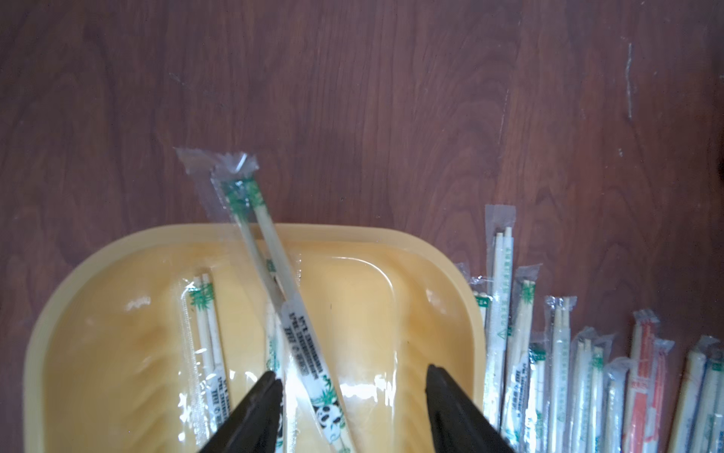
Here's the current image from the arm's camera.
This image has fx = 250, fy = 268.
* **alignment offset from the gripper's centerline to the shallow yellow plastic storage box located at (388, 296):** right: 0.020 m / down: 0.024 m
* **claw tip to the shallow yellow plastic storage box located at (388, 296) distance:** 0.075 m
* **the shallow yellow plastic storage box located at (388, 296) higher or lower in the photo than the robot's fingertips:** higher
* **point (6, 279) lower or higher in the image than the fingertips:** higher
